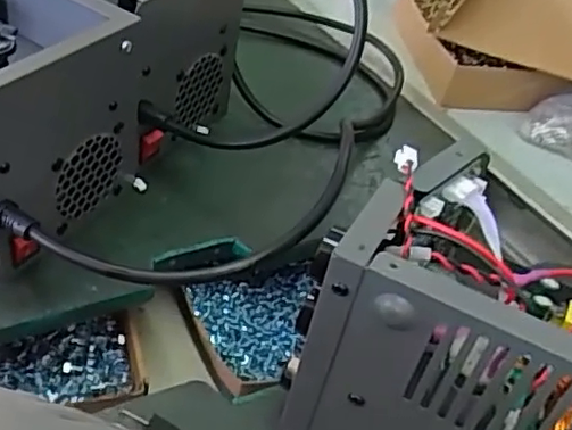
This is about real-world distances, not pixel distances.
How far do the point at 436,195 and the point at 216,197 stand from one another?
0.805 ft

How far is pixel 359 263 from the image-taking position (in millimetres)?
306

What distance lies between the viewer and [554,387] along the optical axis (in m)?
0.295

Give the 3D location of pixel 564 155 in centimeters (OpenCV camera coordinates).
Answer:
(26.1, -5.8, 70.6)

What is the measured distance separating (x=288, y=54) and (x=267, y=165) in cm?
20.7

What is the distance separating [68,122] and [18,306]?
13.6cm

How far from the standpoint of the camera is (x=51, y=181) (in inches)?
17.72

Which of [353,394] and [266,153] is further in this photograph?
[266,153]

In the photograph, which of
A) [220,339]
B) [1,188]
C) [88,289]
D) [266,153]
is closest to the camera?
[1,188]

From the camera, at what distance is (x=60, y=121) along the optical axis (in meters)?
0.429

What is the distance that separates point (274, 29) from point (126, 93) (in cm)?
37.4

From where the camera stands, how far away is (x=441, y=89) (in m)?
0.743

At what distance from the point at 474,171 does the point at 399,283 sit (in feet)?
0.425

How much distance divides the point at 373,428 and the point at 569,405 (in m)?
0.094

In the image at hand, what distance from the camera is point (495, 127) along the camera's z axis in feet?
2.450

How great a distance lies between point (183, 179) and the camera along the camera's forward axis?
582 millimetres

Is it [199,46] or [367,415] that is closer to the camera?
[367,415]

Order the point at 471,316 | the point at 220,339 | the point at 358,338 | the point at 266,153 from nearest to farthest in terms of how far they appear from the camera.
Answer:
the point at 471,316
the point at 358,338
the point at 220,339
the point at 266,153

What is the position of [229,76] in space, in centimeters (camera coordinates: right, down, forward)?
(-5.5, -13.1, 62.9)

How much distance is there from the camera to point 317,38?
0.798 metres

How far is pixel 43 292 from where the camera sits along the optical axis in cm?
45.5

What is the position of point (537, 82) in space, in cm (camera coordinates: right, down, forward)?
(24.5, -13.4, 72.8)
